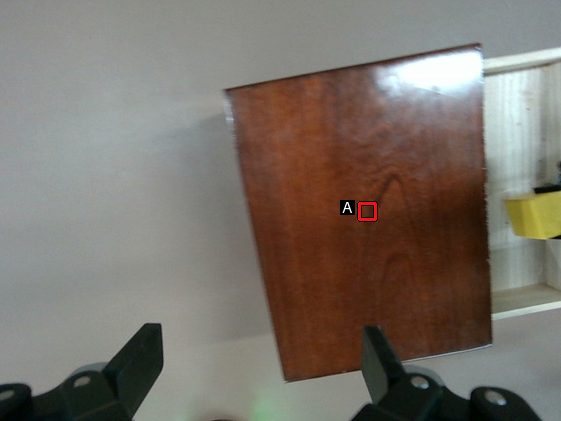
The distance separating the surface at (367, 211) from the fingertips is 234 mm.
